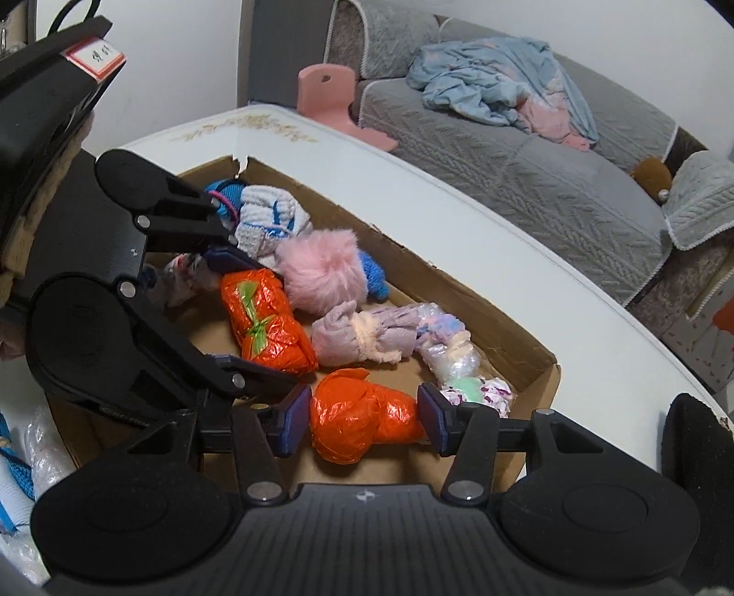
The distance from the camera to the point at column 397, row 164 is forty-two centimetres.
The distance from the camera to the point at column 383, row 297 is twenty-four centimetres.
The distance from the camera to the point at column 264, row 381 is sixteen centimetres.
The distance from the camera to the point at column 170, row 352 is eleven centimetres.
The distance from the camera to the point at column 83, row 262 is nine centimetres.
